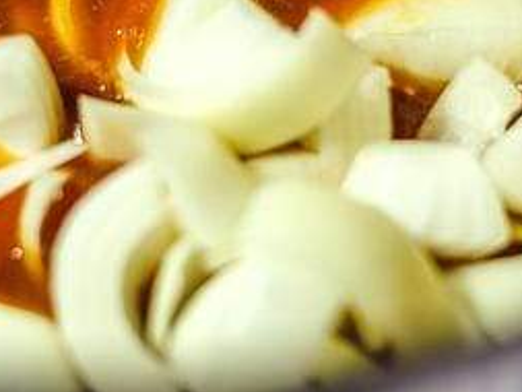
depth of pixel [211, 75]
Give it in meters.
It's roughly 0.626 metres from the lens.

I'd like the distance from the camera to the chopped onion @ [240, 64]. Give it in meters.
Its depth is about 0.623 metres.

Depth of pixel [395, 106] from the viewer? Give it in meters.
Pixel [395, 106] sits about 0.660 metres away.

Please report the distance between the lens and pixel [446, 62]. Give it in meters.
I'd estimate 0.665 metres.

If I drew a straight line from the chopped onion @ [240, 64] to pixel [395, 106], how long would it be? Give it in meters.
Just about 0.056 metres.

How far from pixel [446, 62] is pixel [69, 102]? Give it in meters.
I get 0.101 metres.

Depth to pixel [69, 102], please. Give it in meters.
It's roughly 0.652 metres from the lens.

